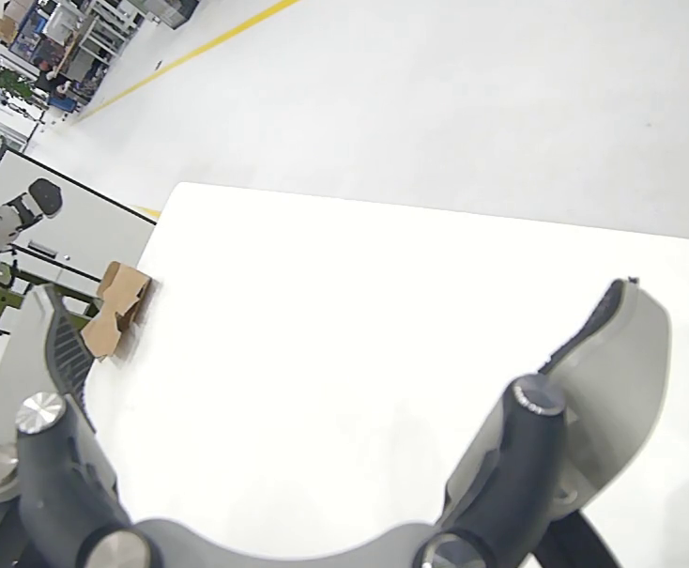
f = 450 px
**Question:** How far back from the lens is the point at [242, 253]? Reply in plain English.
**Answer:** 0.57 m from the camera.

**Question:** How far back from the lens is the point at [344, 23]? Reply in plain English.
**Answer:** 1.93 m from the camera.

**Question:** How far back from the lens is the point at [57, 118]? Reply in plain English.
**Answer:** 4.91 m from the camera.

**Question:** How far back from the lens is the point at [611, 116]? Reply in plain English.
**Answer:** 0.97 m from the camera.

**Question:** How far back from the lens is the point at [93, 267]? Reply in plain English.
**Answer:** 1.63 m from the camera.

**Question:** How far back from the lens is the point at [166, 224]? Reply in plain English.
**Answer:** 0.79 m from the camera.

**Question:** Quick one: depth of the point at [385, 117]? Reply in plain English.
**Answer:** The depth is 1.50 m.

